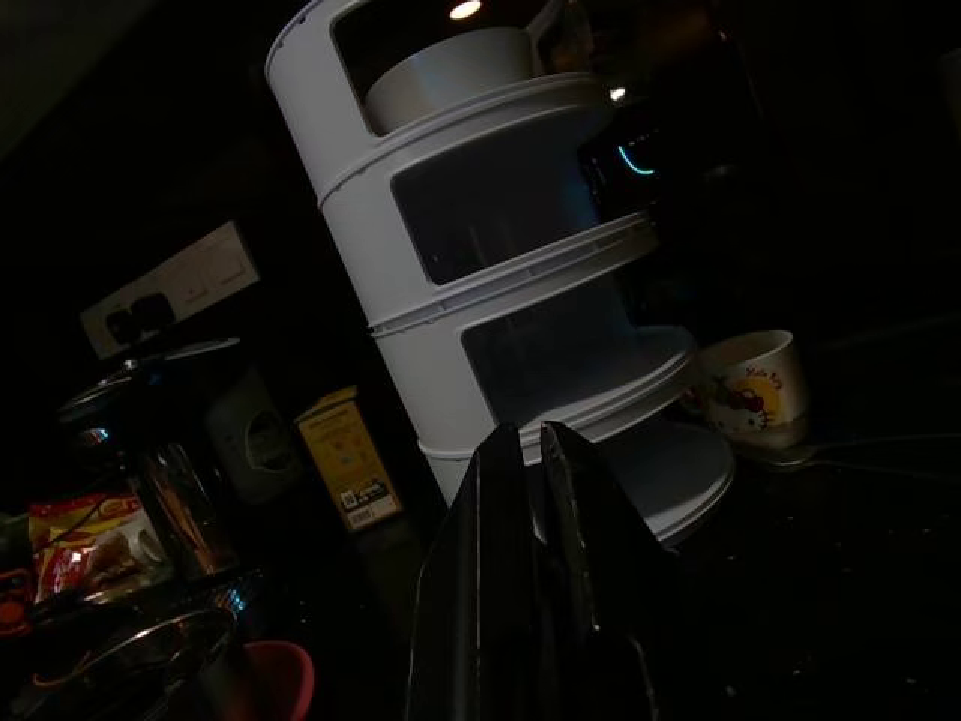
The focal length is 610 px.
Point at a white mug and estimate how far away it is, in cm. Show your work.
Position in the image: (756, 389)
Endpoints: (743, 334), (765, 445)
Span in pixels = sqrt((765 - 743)**2 + (445 - 334)**2) = 113 px
True span ~ 9.7 cm
Depth = focal length * true span / span in pixels = 610 * 9.7 / 113 = 52.4 cm
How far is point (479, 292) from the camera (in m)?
0.397
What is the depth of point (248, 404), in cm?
62.6
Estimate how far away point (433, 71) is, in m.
0.431
